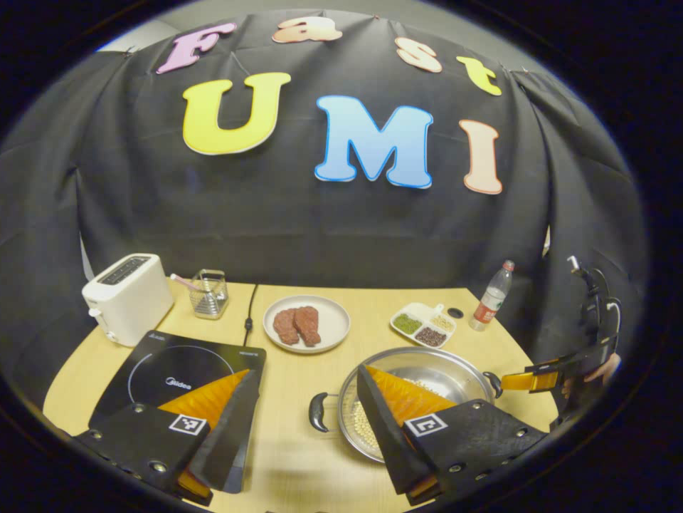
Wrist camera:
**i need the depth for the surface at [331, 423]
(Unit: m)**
0.297 m

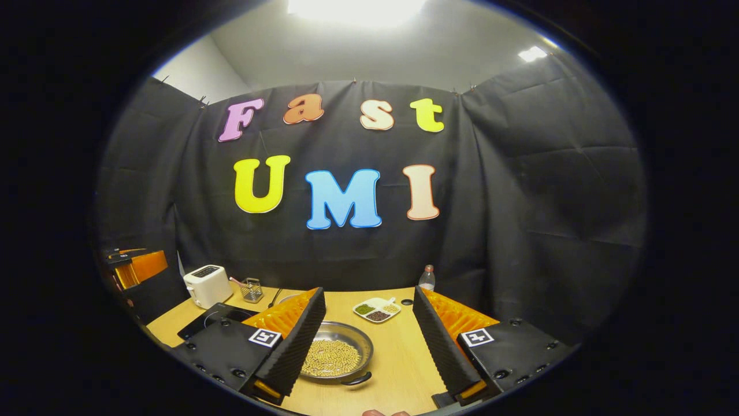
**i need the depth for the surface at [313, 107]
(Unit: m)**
0.811 m

